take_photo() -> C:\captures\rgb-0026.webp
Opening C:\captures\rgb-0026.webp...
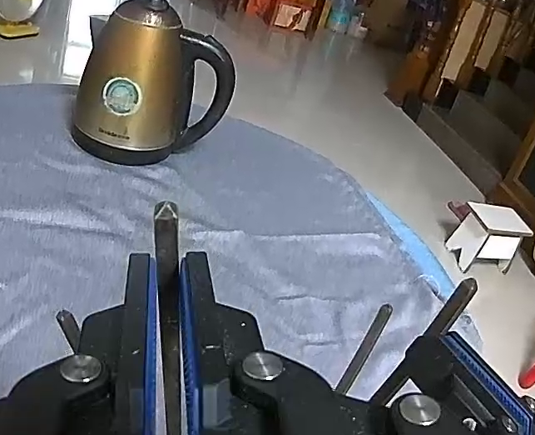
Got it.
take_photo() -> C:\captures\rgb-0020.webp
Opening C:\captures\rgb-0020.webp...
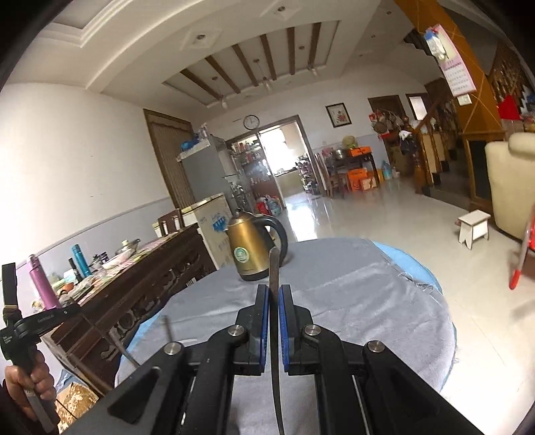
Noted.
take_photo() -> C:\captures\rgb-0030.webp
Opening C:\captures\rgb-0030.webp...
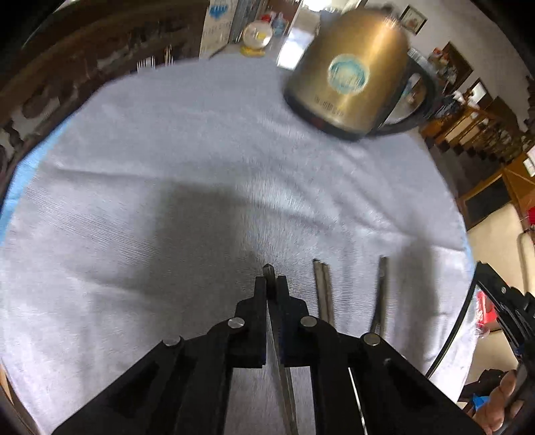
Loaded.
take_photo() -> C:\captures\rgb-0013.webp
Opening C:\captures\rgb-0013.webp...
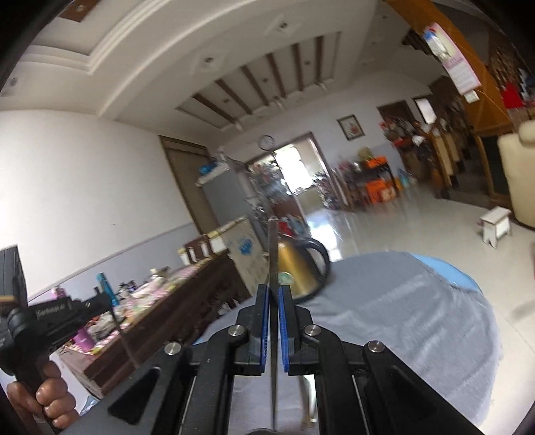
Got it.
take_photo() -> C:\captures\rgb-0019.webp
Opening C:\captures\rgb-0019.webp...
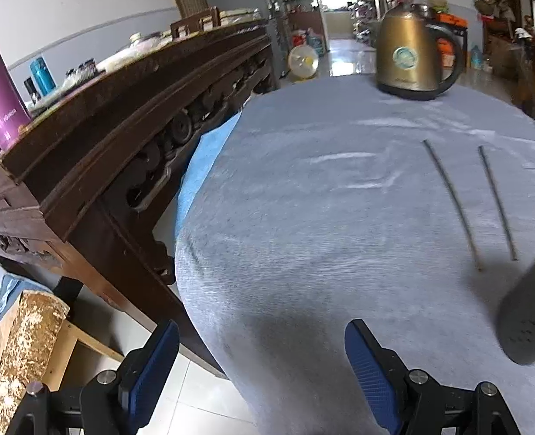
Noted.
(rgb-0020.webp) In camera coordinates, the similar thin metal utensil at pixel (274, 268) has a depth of 13 centimetres.
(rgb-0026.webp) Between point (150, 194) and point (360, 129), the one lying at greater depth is point (360, 129).
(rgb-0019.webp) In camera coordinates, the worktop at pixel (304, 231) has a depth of 28 centimetres.
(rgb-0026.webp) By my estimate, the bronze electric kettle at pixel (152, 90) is 64 centimetres from the camera.
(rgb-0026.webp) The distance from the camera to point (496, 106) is 310 centimetres.
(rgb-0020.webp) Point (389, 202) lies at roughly 270 centimetres from the camera.
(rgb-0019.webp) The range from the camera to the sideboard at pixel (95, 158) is 25 centimetres.
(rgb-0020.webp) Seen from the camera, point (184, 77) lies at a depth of 217 centimetres.
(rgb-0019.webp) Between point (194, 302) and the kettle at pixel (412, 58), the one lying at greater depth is the kettle at pixel (412, 58).
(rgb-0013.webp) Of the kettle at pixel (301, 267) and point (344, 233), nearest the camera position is the kettle at pixel (301, 267).
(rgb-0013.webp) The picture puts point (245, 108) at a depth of 336 centimetres.
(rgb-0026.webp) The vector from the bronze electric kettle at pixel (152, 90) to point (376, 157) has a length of 208 centimetres.
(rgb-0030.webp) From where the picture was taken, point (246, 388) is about 12 centimetres away.
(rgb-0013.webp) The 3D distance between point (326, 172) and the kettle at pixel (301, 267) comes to 440 centimetres.
